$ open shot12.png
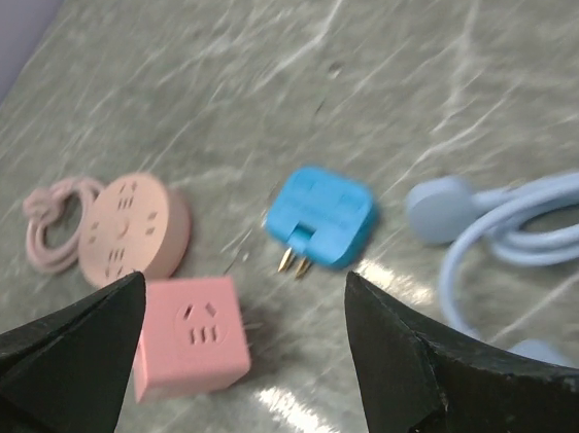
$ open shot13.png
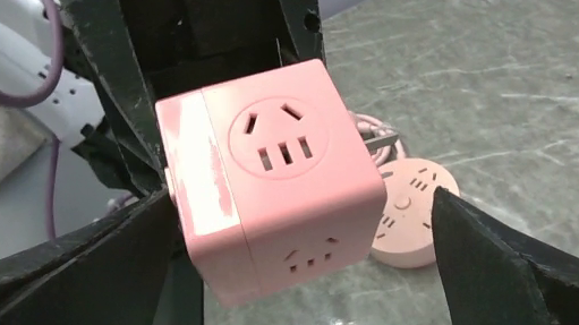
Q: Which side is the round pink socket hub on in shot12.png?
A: left
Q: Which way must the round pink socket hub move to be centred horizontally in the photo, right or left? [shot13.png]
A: left
